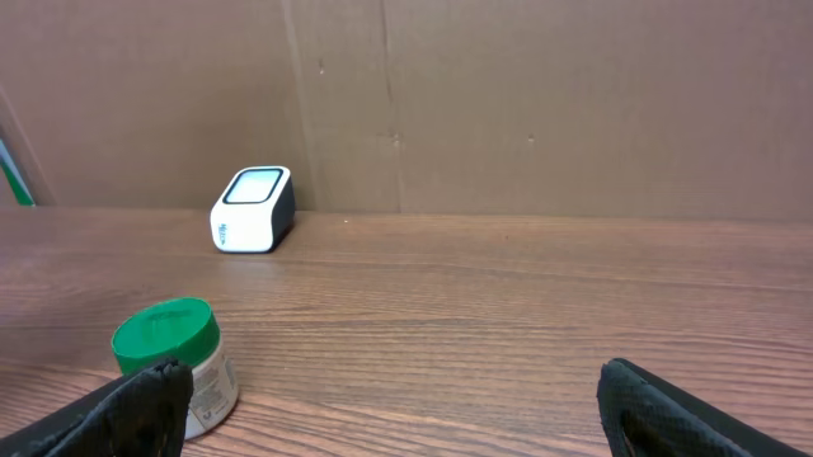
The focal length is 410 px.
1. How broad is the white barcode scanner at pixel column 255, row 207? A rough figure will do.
approx. 11cm
